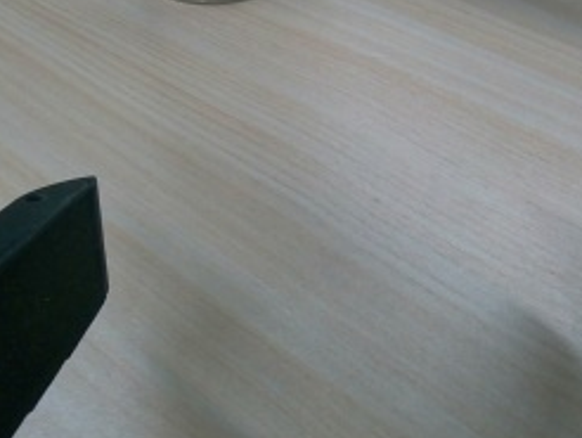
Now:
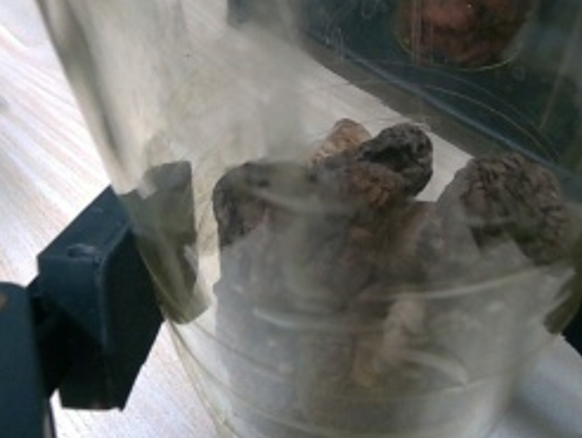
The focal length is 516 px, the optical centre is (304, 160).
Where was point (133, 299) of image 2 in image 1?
on the gripper
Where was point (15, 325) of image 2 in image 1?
on the gripper
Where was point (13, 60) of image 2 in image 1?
out of view
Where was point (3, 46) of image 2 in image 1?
out of view
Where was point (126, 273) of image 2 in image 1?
on the gripper
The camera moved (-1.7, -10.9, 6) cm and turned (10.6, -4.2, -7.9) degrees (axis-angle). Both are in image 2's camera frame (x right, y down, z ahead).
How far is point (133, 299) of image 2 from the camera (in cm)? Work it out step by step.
Same point in image 1: it moves with the camera, so can't triangulate
Estimated depth: about 7.7 cm
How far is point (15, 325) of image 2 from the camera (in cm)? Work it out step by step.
Same point in image 1: it moves with the camera, so can't triangulate
Estimated depth: about 5.9 cm
